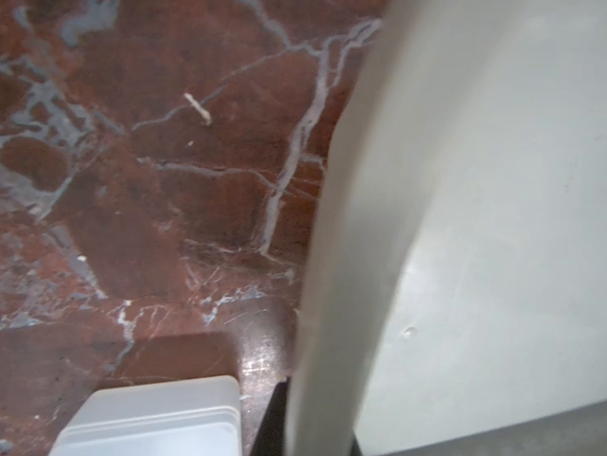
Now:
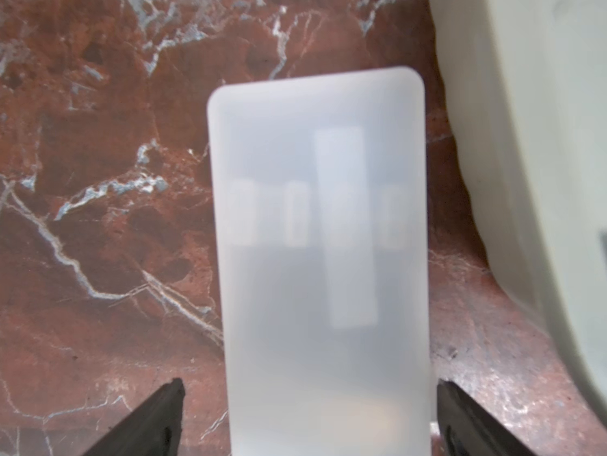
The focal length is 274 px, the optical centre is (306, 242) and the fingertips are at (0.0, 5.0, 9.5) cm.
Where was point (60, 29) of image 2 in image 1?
out of view
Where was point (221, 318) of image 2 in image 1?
out of view
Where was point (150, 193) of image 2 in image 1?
out of view
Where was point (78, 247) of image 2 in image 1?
out of view
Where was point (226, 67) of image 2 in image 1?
[68, 349]
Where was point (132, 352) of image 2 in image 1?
out of view
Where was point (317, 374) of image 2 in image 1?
out of view
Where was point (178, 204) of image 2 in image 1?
out of view
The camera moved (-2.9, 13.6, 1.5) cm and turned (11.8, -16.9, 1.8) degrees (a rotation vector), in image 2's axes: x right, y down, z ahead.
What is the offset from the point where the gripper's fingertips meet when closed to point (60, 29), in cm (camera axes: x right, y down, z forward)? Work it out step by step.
Same point in image 1: out of view, so can't triangulate
Depth ≈ 11.7 cm
Right of the camera ≈ -10.6 cm
Down from the camera ≈ -8.5 cm
Offset = (right, down, depth) − fingertips = (-10.6, -8.5, 11.7) − (0.0, 5.0, 9.5) = (-10.6, -13.5, 2.2) cm
Is that point where the fingertips would close? no
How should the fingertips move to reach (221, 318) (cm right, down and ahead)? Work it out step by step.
Same point in image 1: out of view, so can't triangulate
Depth ≈ 11.8 cm
Right of the camera ≈ -3.7 cm
Down from the camera ≈ 3.1 cm
Offset = (right, down, depth) − fingertips = (-3.7, 3.1, 11.8) − (0.0, 5.0, 9.5) = (-3.7, -1.9, 2.3) cm
Is that point where the fingertips would close? no
